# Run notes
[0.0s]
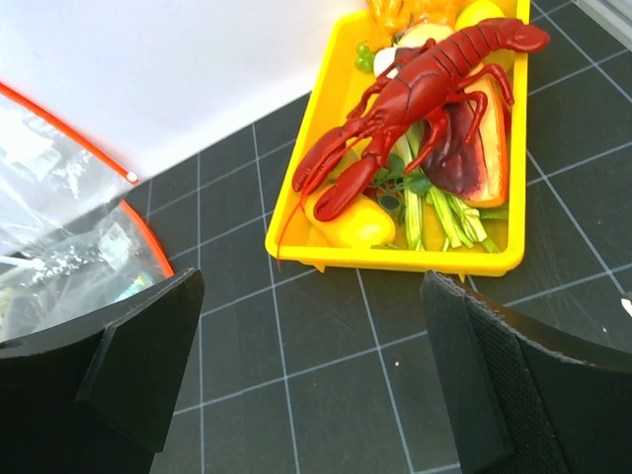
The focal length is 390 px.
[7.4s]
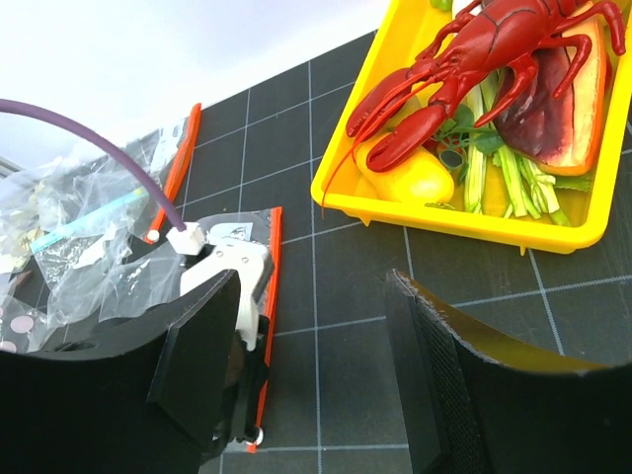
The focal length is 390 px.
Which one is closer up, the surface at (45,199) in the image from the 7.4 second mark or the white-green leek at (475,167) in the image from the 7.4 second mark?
white-green leek at (475,167) in the image from the 7.4 second mark
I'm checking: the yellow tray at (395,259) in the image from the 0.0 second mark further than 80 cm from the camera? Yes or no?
no
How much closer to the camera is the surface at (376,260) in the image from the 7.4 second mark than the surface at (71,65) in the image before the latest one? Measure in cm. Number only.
12.9
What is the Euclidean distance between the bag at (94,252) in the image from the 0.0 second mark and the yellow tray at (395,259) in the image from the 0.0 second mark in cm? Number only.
50.9
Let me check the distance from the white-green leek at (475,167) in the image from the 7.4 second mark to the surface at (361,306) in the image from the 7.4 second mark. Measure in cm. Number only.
17.0
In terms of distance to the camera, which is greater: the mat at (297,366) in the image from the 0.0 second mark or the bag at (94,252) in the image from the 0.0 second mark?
bag
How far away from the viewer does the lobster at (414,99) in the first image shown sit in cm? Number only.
35.8
